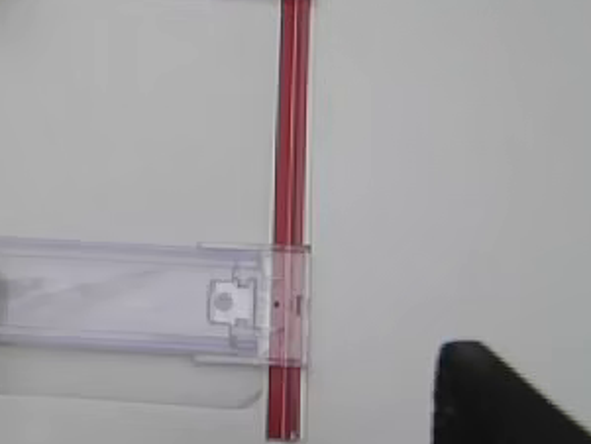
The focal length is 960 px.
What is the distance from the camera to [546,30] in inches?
13.15

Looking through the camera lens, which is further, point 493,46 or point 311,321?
point 493,46

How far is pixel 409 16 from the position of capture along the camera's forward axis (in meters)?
0.332

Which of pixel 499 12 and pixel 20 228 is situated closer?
pixel 20 228

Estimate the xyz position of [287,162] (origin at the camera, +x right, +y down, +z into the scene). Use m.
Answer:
(-0.003, -0.020, 0.320)

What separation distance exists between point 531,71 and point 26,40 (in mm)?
173

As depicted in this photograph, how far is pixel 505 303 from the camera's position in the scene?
31.5 centimetres

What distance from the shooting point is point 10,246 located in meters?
0.308

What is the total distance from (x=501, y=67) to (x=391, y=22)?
0.131ft

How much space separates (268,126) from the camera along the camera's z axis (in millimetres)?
322

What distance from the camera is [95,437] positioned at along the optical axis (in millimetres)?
299

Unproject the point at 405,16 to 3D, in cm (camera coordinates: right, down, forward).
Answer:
(3.8, -7.1, 33.2)

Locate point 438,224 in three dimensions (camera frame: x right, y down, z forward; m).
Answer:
(0.046, 0.001, 0.319)

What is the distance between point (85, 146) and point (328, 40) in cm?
9.1

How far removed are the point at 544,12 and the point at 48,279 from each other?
191mm

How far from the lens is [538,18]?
0.335m

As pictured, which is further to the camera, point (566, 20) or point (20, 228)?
point (566, 20)

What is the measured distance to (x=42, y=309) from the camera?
305 millimetres

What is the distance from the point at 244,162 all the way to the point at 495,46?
0.312 feet

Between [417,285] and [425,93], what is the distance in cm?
6.5

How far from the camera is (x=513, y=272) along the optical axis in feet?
1.042
